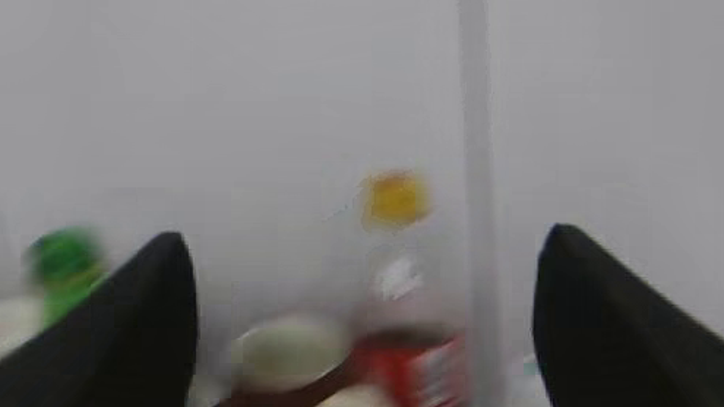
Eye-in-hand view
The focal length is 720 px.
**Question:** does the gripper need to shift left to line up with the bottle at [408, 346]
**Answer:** No

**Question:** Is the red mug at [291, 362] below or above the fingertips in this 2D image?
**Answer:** In the 2D image, the red mug at [291, 362] is below the fingertips.

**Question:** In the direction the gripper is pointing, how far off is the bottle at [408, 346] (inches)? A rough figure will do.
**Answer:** 10 inches forward.

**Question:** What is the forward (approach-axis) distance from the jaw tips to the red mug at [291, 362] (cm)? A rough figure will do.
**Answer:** About 25 centimeters, forward only.

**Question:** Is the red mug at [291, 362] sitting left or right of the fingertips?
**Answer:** It's left for the red mug at [291, 362].

